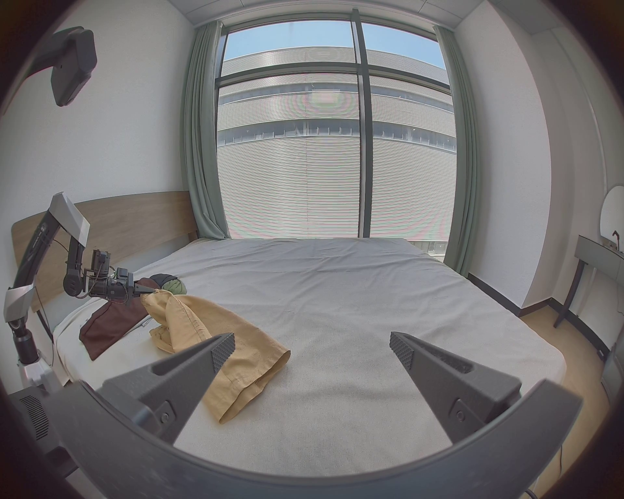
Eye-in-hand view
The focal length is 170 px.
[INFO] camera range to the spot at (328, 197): 150.8 centimetres
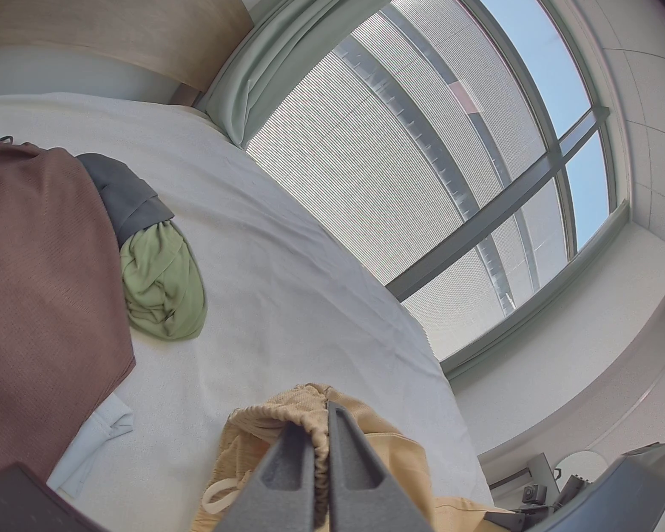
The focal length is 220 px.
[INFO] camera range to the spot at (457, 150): 115.8 centimetres
